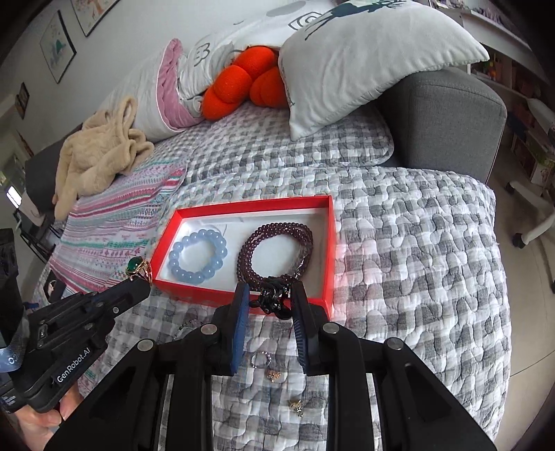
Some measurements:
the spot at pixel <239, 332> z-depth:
8 cm
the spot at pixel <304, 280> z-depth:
16 cm
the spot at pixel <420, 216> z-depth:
20 cm
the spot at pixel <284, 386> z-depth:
15 cm
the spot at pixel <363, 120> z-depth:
37 cm
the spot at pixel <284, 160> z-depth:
36 cm
